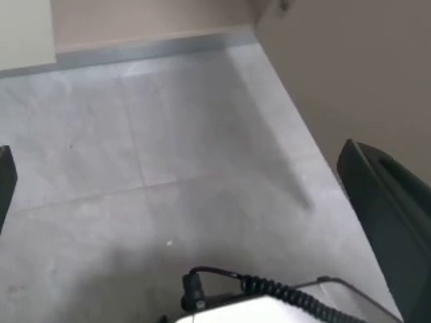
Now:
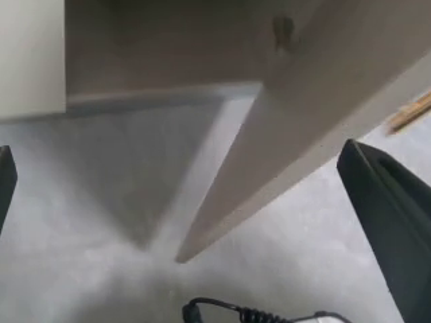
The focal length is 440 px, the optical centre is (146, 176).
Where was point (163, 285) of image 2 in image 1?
[162, 236]
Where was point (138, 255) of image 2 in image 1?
[135, 208]
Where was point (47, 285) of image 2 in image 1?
[47, 239]
